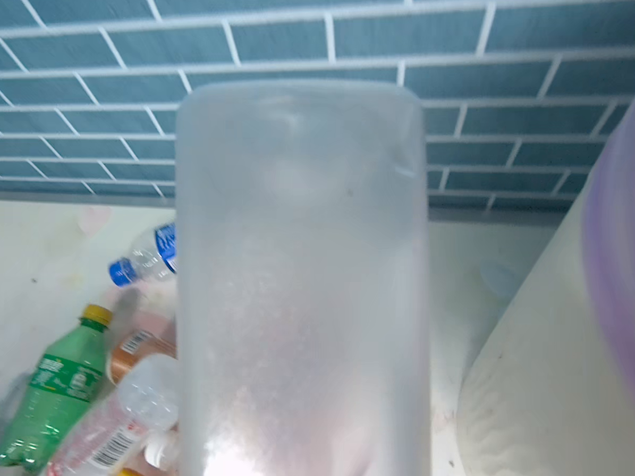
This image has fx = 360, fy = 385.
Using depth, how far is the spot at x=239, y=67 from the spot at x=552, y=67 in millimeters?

Best guess: 282 millimeters.

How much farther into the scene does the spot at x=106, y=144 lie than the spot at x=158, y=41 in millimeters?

Approximately 124 millimeters.

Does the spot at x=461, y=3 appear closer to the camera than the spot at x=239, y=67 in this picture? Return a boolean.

True

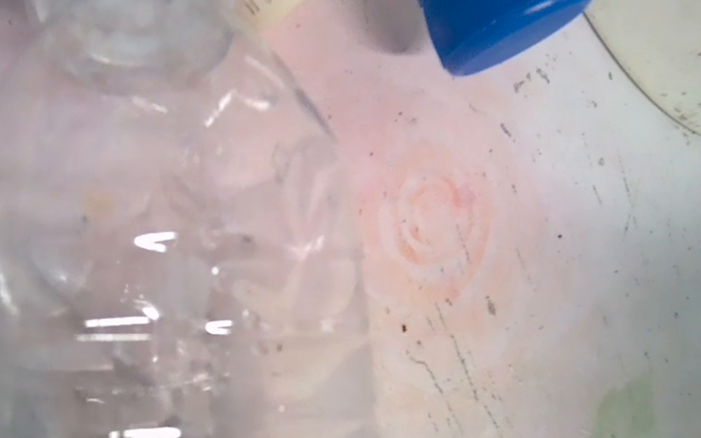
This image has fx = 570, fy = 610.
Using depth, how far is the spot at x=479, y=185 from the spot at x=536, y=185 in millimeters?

Best guess: 24 millimeters.

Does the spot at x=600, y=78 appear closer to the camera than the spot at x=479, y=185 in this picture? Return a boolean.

False

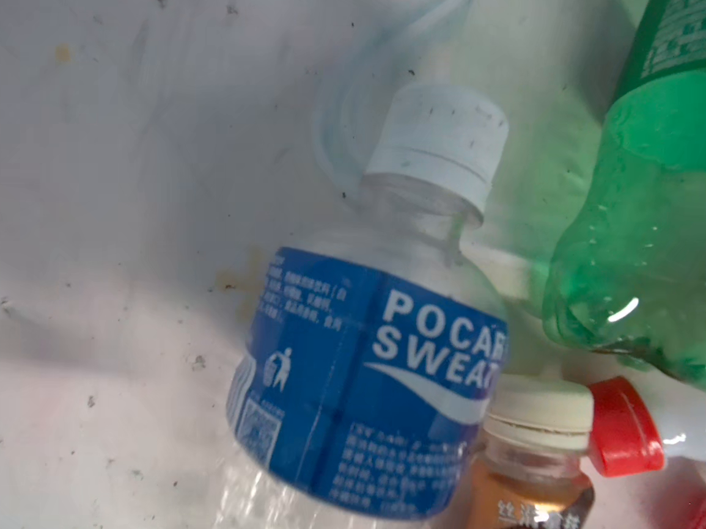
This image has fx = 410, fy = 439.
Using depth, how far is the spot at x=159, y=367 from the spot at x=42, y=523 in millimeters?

Best guess: 66 millimeters.

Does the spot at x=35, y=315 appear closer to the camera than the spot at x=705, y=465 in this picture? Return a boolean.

True

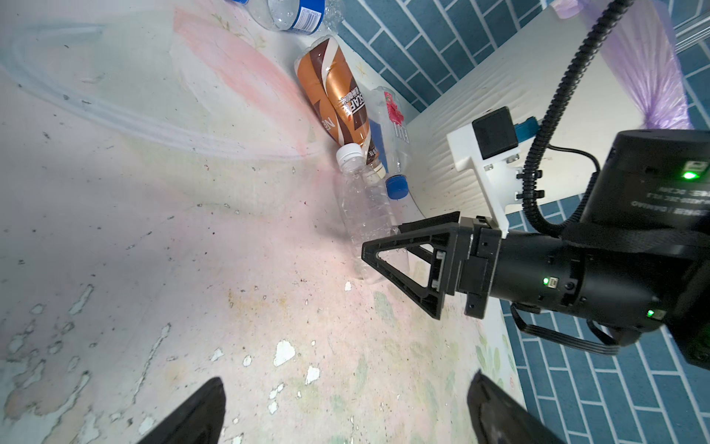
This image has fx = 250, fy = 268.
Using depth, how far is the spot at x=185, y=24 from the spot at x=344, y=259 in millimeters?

Best guess: 267 millimeters.

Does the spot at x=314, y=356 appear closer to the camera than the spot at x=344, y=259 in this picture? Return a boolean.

True

